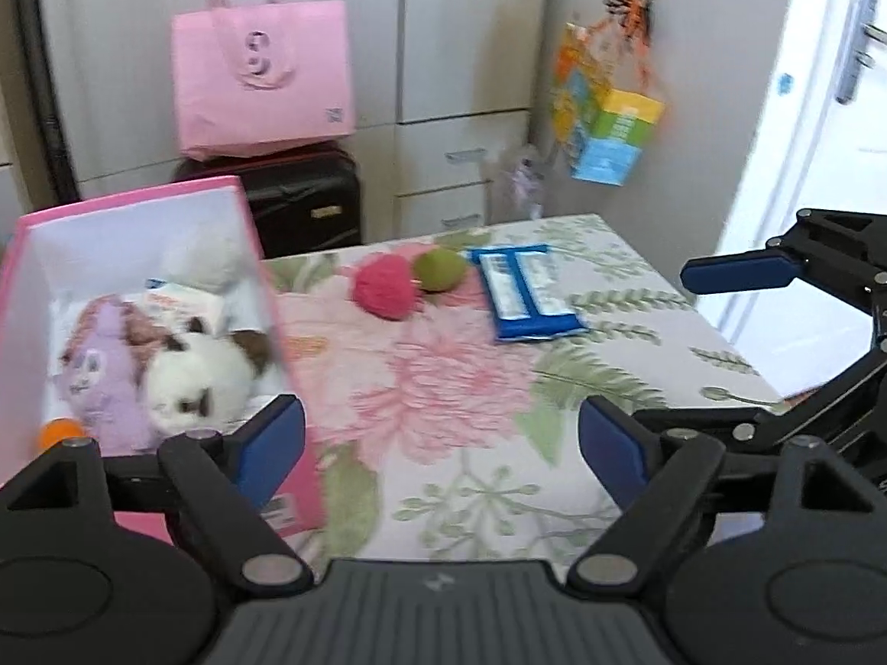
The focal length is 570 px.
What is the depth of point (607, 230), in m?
0.65
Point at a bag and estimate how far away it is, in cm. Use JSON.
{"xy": [261, 78], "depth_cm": 91.2}
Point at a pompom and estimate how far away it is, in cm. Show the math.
Location: (384, 288)
Edges: (353, 287), (417, 287)
Apparent size = 417 − 353 = 64 px
Physical size ≈ 5.6 cm
Depth = focal length × physical size / apparent size = 570 × 5.6 / 64 = 49.9 cm
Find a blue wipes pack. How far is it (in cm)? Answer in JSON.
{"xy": [529, 308], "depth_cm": 49.5}
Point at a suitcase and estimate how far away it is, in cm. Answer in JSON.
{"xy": [304, 195], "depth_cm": 95.7}
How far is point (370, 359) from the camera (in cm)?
45.8
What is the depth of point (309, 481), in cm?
29.3
